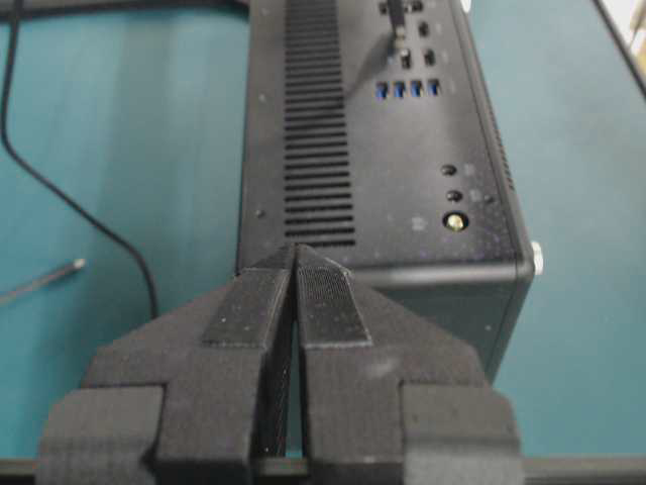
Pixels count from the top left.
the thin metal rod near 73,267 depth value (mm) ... 489
